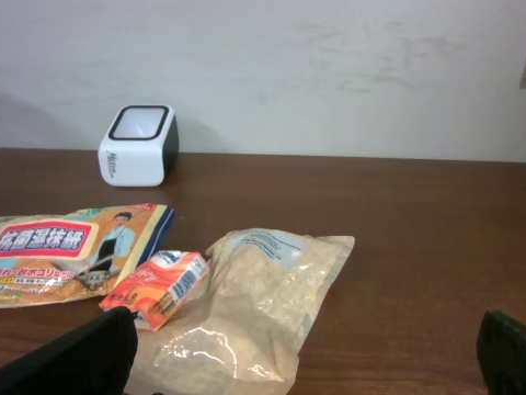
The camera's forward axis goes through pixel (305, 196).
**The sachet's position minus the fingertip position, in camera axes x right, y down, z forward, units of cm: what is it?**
(-11.6, 3.8, 18.5)

